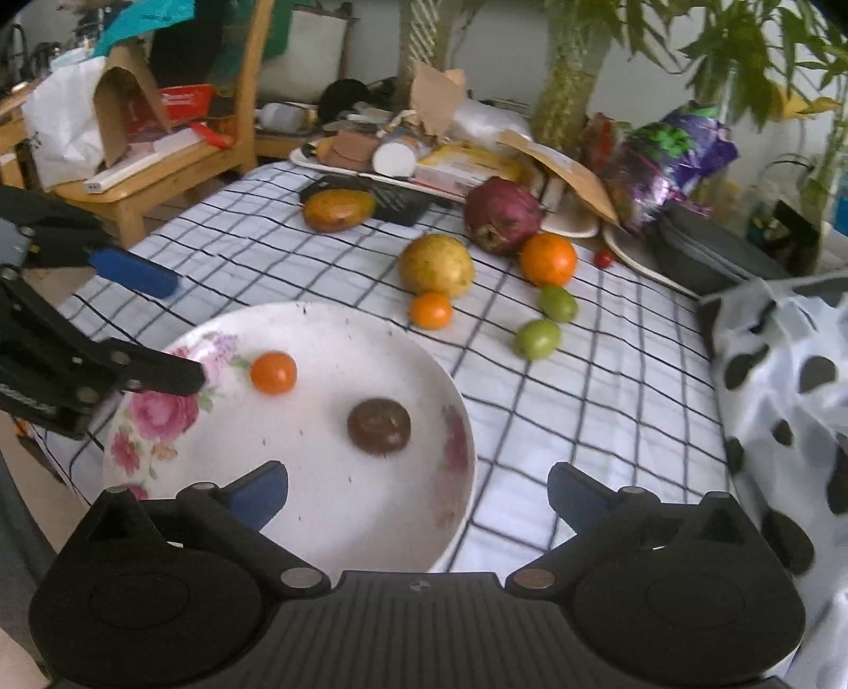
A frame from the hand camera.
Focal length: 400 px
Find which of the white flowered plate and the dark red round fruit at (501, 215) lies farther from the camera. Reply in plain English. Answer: From the camera's viewpoint, the farther of the white flowered plate and the dark red round fruit at (501, 215) is the dark red round fruit.
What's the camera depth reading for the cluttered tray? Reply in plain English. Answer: The cluttered tray appears at a camera distance of 455 millimeters.
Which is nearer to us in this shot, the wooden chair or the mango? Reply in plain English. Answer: Of the wooden chair and the mango, the one in front from the camera's view is the mango.
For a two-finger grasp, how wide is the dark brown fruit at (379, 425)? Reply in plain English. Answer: In reality, the dark brown fruit at (379, 425) is 35 millimeters wide.
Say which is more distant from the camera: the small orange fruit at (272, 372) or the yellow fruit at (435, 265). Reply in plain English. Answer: As for the small orange fruit at (272, 372) and the yellow fruit at (435, 265), the farther away is the yellow fruit.
